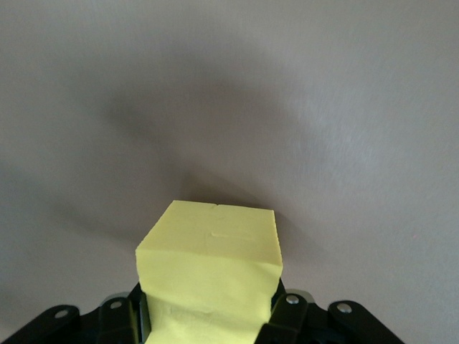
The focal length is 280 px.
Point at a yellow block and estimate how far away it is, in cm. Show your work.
Location: (209, 259)
Opposite edges: (138, 272), (280, 272)
Apparent size = 280 - 138 = 142 px
Actual size ≈ 5.8 cm
Depth = focal length · actual size / apparent size = 280 · 5.8 / 142 = 11.4 cm
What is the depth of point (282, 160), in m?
0.166
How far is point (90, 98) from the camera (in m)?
0.166
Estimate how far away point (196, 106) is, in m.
0.163
